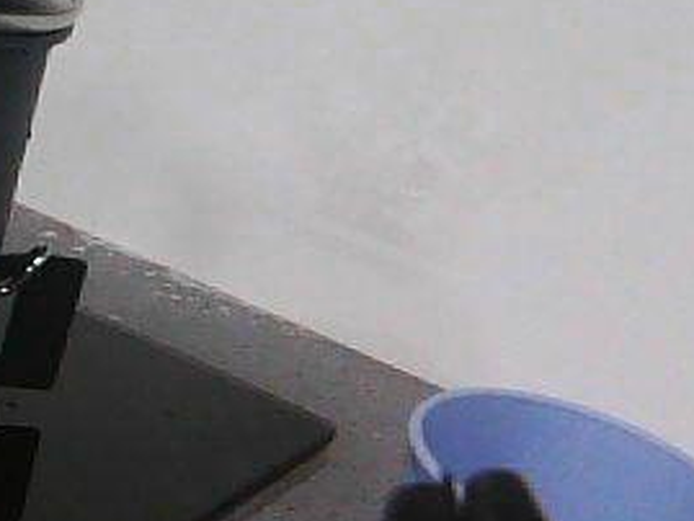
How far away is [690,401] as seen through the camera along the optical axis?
1.799 ft

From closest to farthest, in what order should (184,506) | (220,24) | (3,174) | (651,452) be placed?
(651,452) → (3,174) → (184,506) → (220,24)

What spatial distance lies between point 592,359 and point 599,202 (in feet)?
0.234

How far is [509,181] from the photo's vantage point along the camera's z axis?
1.859ft

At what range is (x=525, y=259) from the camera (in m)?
0.569

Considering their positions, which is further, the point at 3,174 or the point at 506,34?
the point at 506,34

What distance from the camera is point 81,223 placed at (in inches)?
26.23

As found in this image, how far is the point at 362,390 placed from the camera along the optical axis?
0.566m

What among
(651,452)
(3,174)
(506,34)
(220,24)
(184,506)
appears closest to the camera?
(651,452)

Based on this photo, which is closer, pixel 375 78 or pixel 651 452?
pixel 651 452

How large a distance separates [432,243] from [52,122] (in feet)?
0.698

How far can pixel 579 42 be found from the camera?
1.782ft

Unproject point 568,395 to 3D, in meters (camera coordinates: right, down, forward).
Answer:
(0.101, 0.062, 0.572)

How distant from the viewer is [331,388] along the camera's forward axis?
0.560 meters

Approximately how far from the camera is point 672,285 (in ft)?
1.782

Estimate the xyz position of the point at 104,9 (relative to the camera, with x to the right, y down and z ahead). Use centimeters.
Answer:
(-11.9, -12.5, 63.9)

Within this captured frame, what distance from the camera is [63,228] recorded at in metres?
0.661

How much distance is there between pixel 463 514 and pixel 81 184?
582mm

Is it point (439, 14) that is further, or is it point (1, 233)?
point (439, 14)

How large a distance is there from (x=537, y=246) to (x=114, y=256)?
21.3 centimetres

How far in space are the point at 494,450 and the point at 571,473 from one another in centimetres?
2.1

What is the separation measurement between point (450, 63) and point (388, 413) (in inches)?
6.27

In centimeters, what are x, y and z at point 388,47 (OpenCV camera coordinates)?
(1.9, -9.8, 58.1)
